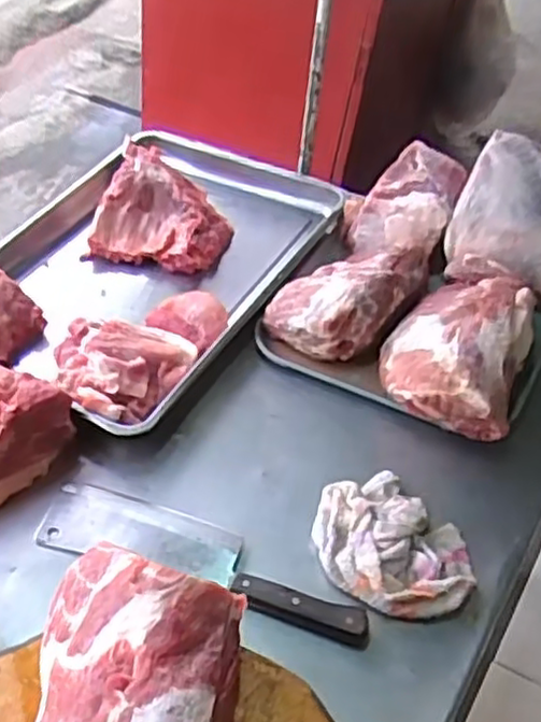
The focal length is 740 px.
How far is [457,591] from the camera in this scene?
0.74m

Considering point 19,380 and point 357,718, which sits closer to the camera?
point 357,718

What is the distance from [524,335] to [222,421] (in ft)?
1.20

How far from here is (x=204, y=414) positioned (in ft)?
3.00

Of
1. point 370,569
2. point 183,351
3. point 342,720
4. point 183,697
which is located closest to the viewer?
point 183,697

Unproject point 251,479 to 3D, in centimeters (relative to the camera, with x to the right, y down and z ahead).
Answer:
(-2.3, 13.9, 85.8)

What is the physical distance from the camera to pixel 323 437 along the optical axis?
2.974 ft

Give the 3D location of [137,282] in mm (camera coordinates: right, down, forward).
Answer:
(-203, -115, 1129)

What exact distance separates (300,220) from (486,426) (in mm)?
489

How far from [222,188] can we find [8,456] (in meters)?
0.63

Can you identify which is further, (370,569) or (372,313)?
(372,313)

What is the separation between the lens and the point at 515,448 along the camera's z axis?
914 mm

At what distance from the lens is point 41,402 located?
809 mm

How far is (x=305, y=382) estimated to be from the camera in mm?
960

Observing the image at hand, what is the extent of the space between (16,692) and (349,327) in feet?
1.94

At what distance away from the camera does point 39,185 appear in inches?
104.95

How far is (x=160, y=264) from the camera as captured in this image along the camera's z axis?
1.12 meters

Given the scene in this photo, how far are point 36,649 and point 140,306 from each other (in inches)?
22.73

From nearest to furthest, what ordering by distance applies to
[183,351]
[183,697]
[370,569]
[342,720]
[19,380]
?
[183,697]
[342,720]
[370,569]
[19,380]
[183,351]

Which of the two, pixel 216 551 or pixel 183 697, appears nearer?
pixel 183 697

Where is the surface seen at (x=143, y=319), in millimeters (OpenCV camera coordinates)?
(-180, -57, 1048)

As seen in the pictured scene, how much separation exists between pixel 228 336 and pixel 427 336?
243 mm

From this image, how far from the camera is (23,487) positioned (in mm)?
817
